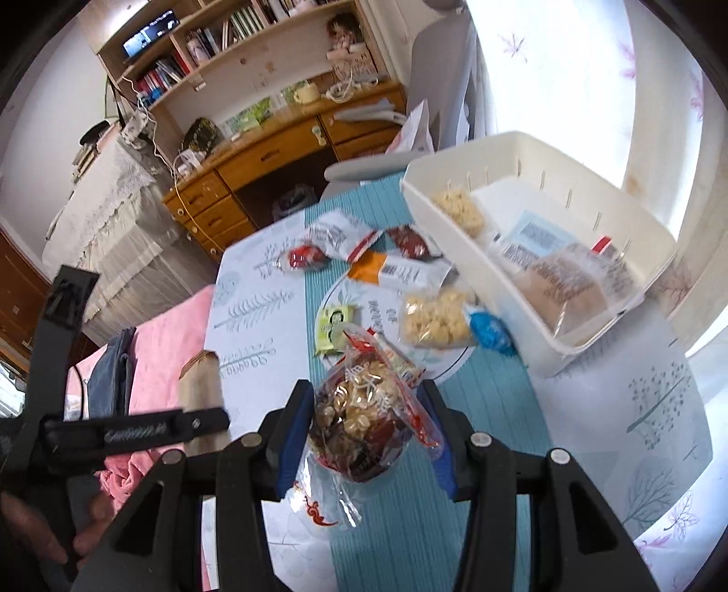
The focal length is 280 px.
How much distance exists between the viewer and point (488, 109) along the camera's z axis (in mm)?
452

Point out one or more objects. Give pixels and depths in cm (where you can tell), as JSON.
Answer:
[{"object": "green packet", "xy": [334, 325]}, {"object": "grey chair", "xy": [377, 161], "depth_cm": 51.1}, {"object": "white plastic bin", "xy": [459, 237], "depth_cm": 25.5}, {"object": "red packet", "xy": [307, 257], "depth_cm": 39.8}, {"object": "puffed-snack bag", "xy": [437, 321], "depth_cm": 27.8}]

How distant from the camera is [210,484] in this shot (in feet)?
0.21

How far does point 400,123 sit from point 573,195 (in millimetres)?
883

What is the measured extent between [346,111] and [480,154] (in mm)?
753

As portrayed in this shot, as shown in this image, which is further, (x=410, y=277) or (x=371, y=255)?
(x=371, y=255)

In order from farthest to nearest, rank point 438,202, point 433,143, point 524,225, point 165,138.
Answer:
point 165,138, point 433,143, point 438,202, point 524,225

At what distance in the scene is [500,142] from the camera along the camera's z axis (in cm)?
35.2

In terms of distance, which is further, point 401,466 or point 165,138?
point 165,138

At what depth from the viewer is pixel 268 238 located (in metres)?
0.52

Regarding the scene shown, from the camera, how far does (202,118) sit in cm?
109.5

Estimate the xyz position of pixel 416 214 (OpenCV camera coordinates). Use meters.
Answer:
(0.070, -0.138, 0.365)

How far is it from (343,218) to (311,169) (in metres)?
1.34

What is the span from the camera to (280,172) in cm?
151.0

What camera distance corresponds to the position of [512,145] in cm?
35.6

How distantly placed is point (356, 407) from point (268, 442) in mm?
37

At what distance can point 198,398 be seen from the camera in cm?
18.4

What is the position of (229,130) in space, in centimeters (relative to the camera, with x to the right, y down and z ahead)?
(-79.9, -107.4, 123.5)
